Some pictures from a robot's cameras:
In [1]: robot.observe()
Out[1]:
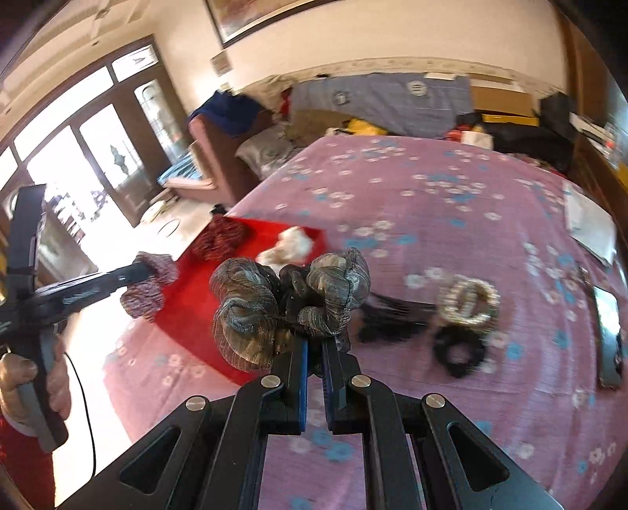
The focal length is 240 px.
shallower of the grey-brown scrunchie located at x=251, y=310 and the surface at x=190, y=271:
the grey-brown scrunchie located at x=251, y=310
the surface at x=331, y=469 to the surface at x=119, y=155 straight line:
3731 millimetres
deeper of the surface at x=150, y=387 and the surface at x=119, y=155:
the surface at x=119, y=155
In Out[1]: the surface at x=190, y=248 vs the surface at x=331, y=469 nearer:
the surface at x=331, y=469
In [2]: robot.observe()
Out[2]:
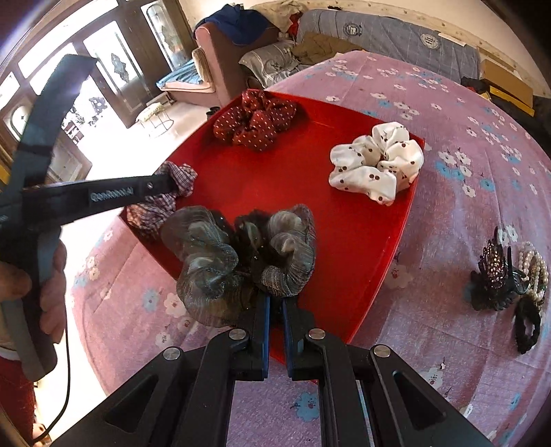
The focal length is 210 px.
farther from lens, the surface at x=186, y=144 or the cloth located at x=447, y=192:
the surface at x=186, y=144
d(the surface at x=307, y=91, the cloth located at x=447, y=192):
256 millimetres
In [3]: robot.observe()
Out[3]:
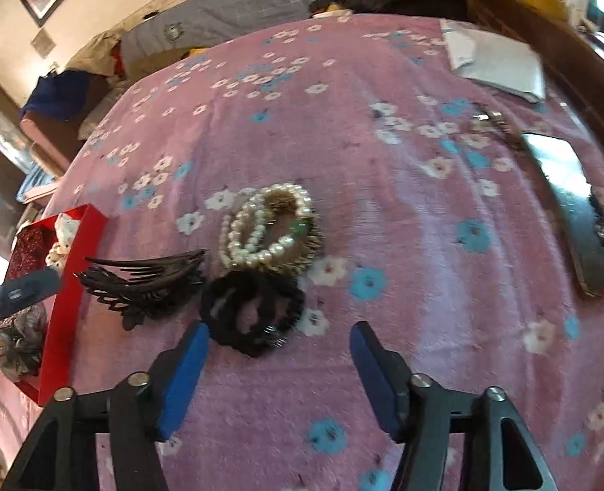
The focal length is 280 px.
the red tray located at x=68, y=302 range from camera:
202 millimetres
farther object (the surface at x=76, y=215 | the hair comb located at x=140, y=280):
the surface at x=76, y=215
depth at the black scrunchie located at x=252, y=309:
177 millimetres
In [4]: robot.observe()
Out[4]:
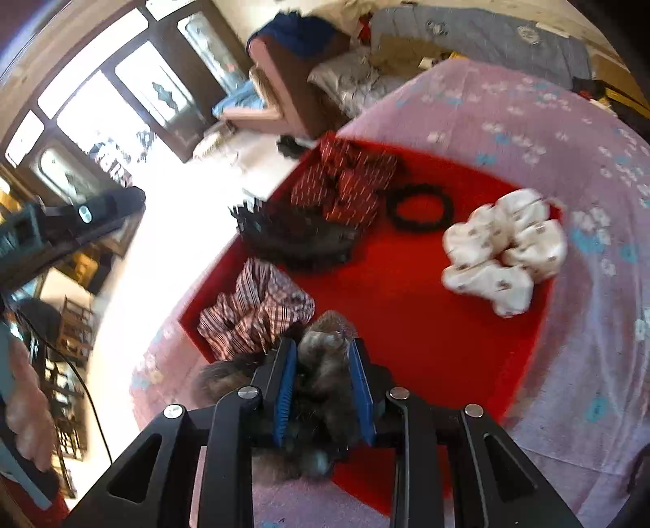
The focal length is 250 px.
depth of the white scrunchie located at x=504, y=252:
130 millimetres
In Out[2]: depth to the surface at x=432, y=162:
183 millimetres
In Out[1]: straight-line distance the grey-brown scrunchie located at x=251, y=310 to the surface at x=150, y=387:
289 millimetres
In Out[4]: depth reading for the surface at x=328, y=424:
99 millimetres
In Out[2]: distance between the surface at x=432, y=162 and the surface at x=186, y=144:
286 millimetres
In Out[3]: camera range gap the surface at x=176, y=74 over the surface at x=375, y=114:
211 millimetres
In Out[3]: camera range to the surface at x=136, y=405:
56 millimetres
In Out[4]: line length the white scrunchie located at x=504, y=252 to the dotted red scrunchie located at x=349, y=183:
128 millimetres
